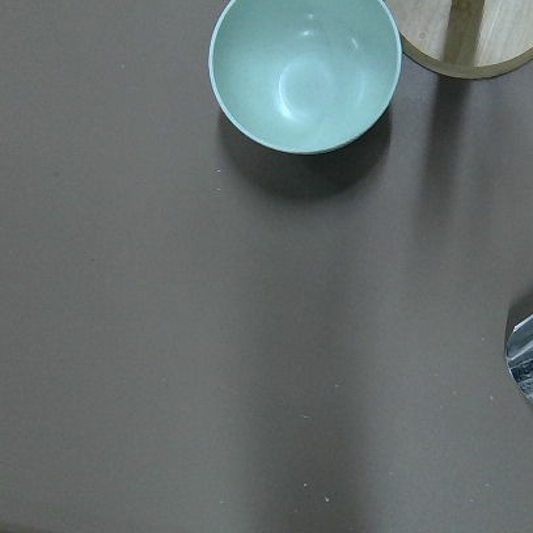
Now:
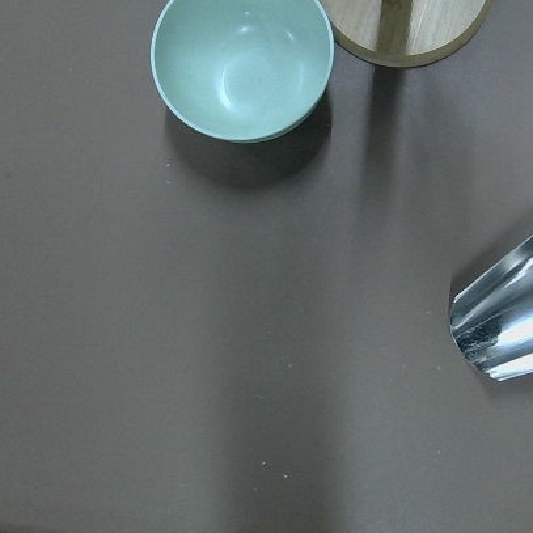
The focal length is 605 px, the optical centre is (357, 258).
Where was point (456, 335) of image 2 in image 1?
[512, 366]
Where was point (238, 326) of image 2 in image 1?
[285, 342]
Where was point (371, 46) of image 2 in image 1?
[436, 55]
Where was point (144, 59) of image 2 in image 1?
[199, 59]
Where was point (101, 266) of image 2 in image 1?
[147, 272]
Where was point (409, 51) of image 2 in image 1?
[477, 62]
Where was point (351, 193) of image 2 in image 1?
[408, 209]
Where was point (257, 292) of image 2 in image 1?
[305, 308]
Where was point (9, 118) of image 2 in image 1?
[59, 114]
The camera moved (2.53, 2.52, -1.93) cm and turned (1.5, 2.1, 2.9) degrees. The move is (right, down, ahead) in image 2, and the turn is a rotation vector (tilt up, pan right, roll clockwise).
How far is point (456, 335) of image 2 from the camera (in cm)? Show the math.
In image 1: (512, 366)
Lens distortion: small
With the camera's turn undone = (512, 366) rotated by (-1.5, -2.1, -2.9) degrees = (495, 374)
Disparity in x = 495 - 456 = 39 px
Pixels from centre = 495 - 357 = 138 px
Depth = (focal length · move right - pixels from centre · move ahead) / disparity = (605 · 2.53 - 138 · (-1.93)) / 39 = (1530.65 - (-266.34)) / 39 = 1796.99 / 39 = 46.1 cm
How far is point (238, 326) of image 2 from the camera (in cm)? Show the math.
In image 1: (285, 342)
Lens distortion: small
With the camera's turn undone = (285, 342) rotated by (-1.5, -2.1, -2.9) degrees = (267, 363)
Disparity in y = 363 - 326 = 37 px
Pixels from centre = 363 - 258 = 105 px
Depth = (focal length · move down - pixels from centre · move ahead) / disparity = (605 · 2.52 - 105 · (-1.93)) / 37 = (1524.6 - (-202.65)) / 37 = 1727.25 / 37 = 46.7 cm
